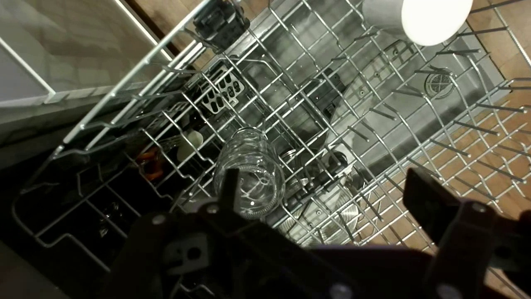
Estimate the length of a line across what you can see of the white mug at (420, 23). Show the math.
Actual size ≈ 10.7 cm
Endpoints: (369, 23), (464, 23)
Size in pixels = 464 - 369 = 95 px
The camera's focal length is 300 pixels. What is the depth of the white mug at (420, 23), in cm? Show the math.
Depth = focal length × actual size / size in pixels = 300 × 10.7 / 95 = 33.8 cm
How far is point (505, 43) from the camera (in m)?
0.996
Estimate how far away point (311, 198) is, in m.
0.448
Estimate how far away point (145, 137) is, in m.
0.479
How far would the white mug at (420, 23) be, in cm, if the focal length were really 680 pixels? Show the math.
Depth = focal length × actual size / size in pixels = 680 × 10.7 / 95 = 76.6 cm
